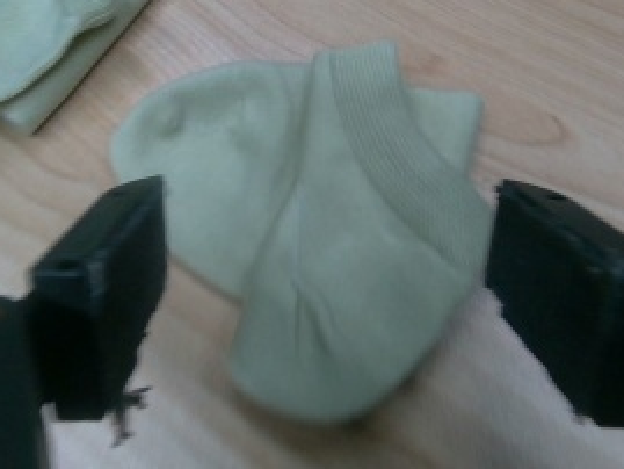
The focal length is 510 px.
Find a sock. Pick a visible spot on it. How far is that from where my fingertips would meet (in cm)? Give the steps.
Where the fingertips would meet: pixel (317, 219), depth: about 11.2 cm
Sock: pixel (328, 214), depth: about 12.8 cm
Ahead = object depth - fingertip depth = 12.8 - 11.2 = 1.6 cm
Right of the fingertips: about 0.4 cm
Down from the fingertips: about 0.0 cm
Distance = sqrt(ahead^2 + right^2 + down^2) = sqrt(1.6^2 + 0.4^2 + 0.0^2) = 1.6 cm
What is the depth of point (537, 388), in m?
0.119
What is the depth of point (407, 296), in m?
0.117
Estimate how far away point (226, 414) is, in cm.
12.2
